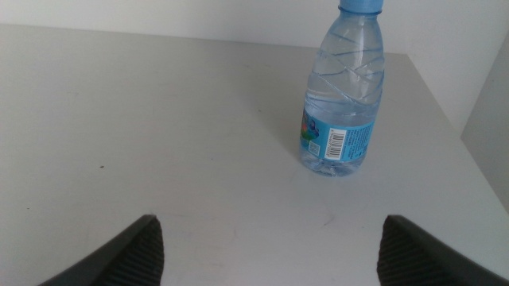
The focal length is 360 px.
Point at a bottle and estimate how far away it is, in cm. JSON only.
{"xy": [345, 80], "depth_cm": 28.0}
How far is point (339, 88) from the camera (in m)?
0.284
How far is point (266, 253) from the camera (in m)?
0.270
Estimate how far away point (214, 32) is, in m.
0.620
